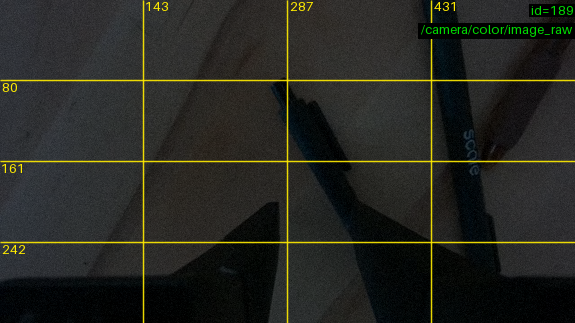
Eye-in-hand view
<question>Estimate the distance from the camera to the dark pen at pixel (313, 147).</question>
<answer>0.105 m</answer>
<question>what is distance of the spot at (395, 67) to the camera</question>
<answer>0.110 m</answer>
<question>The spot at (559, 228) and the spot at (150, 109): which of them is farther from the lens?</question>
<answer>the spot at (559, 228)</answer>
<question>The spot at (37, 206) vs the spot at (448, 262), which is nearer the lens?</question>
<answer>the spot at (448, 262)</answer>
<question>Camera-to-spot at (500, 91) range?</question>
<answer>0.115 m</answer>
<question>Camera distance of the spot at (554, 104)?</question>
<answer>0.119 m</answer>
